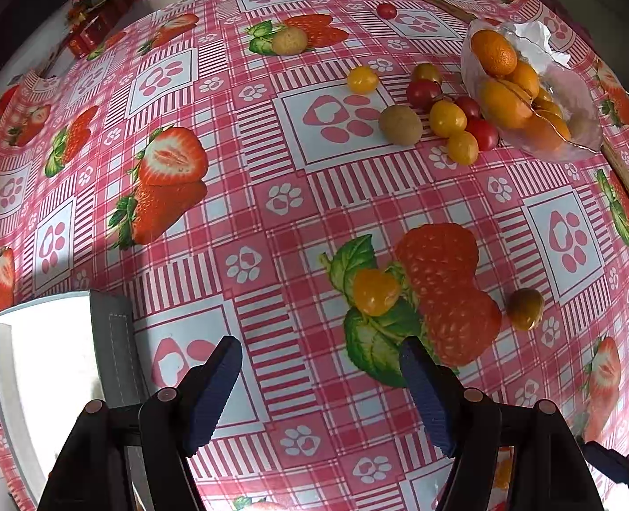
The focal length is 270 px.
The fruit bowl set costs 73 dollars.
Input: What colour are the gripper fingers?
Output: The gripper fingers are black.
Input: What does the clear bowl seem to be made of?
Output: Clear plastic or glass
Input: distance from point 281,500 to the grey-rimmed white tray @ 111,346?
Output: The distance of point 281,500 from the grey-rimmed white tray @ 111,346 is about 4.8 inches.
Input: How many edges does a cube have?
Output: A cube has twelve edges.
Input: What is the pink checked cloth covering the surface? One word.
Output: Tablecloth
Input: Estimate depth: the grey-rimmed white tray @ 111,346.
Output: The grey-rimmed white tray @ 111,346 appears at a camera distance of 4.2 inches.
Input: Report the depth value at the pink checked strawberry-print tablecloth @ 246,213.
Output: In camera coordinates, the pink checked strawberry-print tablecloth @ 246,213 has a depth of 5.6 inches.
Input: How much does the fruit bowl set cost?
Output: 73 dollars
